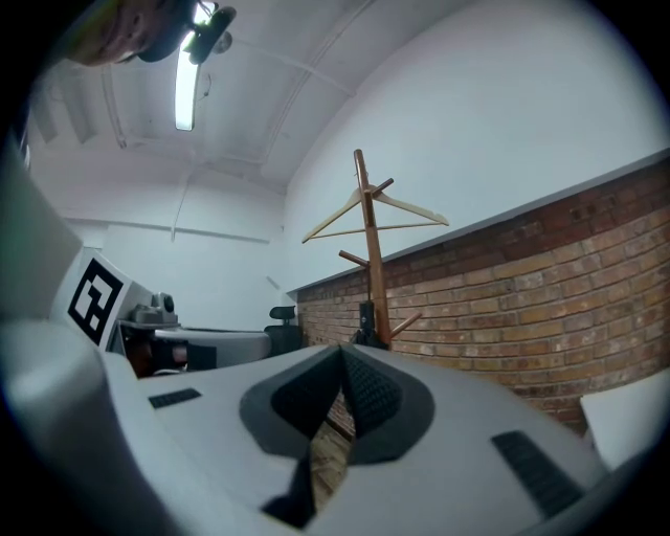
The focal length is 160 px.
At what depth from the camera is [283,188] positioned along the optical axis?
2409 millimetres

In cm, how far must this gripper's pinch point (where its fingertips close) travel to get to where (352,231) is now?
38.8

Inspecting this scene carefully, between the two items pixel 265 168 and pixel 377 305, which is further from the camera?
pixel 265 168

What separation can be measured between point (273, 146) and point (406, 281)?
2242 mm

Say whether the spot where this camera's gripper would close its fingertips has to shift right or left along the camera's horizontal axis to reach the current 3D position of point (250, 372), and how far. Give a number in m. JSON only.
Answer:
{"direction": "left", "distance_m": 0.031}

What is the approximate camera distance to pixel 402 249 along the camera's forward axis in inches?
25.85

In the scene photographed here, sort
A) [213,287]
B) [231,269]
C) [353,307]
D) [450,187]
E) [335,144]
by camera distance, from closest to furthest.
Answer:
[450,187] → [353,307] → [335,144] → [213,287] → [231,269]

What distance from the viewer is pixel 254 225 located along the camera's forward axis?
2027 millimetres

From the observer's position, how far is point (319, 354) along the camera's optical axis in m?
0.085

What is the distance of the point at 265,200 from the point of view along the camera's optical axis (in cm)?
220.1

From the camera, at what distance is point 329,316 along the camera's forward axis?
4.316 feet

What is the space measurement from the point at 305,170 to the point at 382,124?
1303 mm

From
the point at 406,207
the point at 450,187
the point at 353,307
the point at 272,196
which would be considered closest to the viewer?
the point at 406,207

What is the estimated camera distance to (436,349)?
59.2 cm

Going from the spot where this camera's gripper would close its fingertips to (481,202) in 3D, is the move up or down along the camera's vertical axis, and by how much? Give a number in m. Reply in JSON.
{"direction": "up", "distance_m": 0.264}

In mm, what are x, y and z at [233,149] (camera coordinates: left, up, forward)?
(1410, 1578, 1623)

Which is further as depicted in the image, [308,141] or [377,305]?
[308,141]

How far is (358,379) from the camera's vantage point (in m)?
0.077

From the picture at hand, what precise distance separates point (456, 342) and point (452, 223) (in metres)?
0.479

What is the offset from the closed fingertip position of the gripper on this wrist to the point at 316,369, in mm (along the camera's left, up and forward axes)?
(4, 0, -34)

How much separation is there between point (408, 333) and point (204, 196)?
2723 millimetres

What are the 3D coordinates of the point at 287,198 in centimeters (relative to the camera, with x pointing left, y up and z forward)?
(80.6, 106.8, 233.6)

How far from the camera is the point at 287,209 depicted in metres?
2.214

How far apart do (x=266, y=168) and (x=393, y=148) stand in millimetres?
2027

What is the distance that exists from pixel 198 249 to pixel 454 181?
7.825 ft

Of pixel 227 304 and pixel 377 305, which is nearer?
pixel 377 305

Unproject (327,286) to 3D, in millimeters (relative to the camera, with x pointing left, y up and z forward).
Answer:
(97, -184, 1388)
